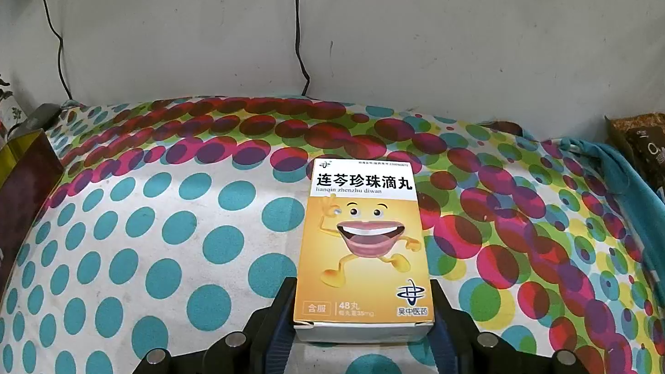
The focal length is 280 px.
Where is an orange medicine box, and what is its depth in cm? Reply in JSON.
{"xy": [362, 288], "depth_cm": 10.1}
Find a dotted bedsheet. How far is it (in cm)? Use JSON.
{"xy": [169, 228], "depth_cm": 14.1}
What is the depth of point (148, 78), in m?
0.221
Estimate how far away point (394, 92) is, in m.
0.231
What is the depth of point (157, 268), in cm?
12.4
